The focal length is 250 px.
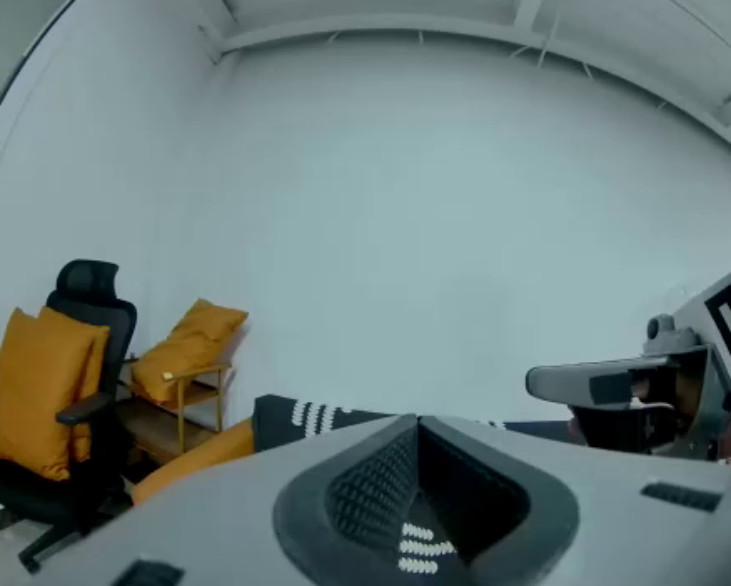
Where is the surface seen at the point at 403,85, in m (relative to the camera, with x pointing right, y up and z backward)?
(0.163, 1.136, -1.141)

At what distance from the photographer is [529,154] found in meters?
0.979

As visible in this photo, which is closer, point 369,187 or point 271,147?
point 369,187

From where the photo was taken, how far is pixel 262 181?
1205 millimetres

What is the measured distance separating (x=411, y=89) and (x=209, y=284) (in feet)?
4.782

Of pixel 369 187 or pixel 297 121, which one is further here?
pixel 297 121

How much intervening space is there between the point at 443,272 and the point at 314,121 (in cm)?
104.6

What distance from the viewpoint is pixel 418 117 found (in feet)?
3.617

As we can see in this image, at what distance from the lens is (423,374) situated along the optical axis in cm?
97.0

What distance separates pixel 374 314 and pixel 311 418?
1.651 feet

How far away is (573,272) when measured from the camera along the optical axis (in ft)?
2.920

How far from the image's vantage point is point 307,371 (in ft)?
3.495

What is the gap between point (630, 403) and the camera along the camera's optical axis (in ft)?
0.314

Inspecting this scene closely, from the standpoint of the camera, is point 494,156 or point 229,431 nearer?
point 229,431

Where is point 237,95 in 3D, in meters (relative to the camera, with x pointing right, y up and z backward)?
(-0.850, 1.224, -1.310)

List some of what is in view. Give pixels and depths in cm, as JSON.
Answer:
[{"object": "blanket", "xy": [309, 419], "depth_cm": 97.6}]

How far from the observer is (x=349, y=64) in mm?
1224

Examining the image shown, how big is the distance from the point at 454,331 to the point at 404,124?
1.031 m
